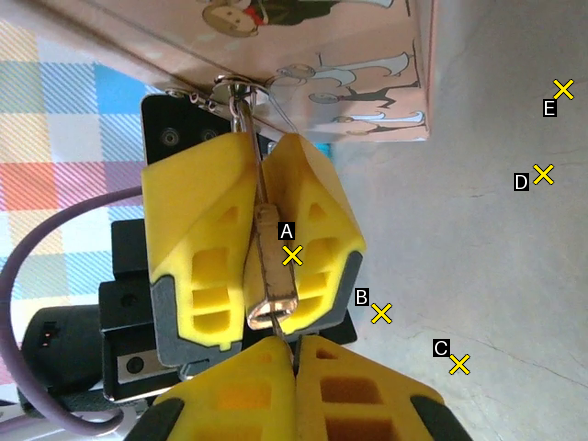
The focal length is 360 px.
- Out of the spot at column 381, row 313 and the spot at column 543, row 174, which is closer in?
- The spot at column 543, row 174.
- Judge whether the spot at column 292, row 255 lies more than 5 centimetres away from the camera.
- Yep.
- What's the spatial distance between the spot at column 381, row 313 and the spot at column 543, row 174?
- 19.4 centimetres.
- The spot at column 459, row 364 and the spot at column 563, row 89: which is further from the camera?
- The spot at column 459, row 364.
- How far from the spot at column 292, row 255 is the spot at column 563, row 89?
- 13.4 centimetres.
